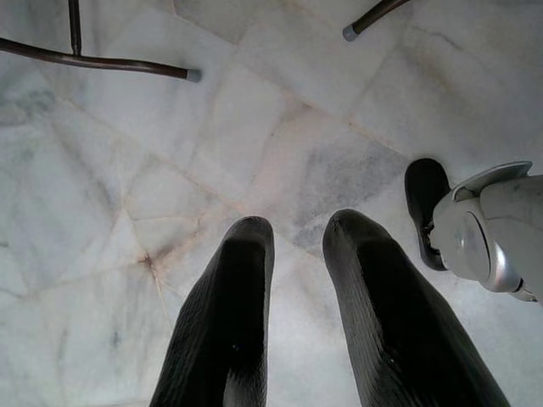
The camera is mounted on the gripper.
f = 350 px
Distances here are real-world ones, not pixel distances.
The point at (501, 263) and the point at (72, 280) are 0.938 m apart.
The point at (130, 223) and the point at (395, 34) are 0.693 m apart.
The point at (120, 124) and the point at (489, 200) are 0.794 m apart.
